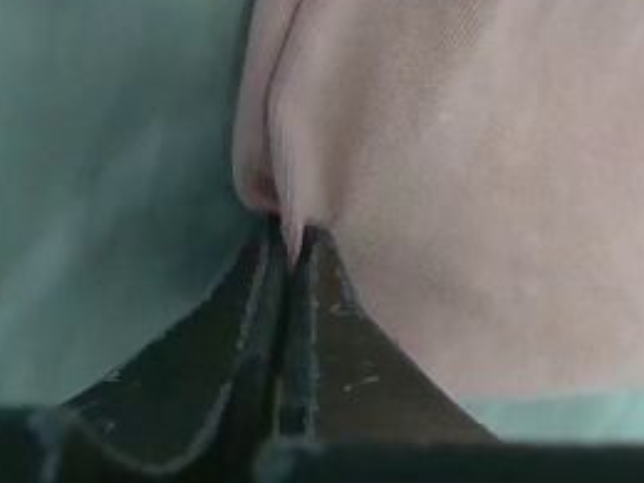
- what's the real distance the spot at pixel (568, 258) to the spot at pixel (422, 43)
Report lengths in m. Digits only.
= 0.055
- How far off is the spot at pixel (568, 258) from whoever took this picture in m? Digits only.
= 0.174
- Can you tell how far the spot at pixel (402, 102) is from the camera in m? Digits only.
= 0.144
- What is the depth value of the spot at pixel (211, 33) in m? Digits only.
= 0.133
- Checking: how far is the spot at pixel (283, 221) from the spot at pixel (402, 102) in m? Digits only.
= 0.025
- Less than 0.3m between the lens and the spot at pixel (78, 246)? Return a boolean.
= True
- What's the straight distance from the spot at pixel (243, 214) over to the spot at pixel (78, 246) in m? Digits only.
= 0.026
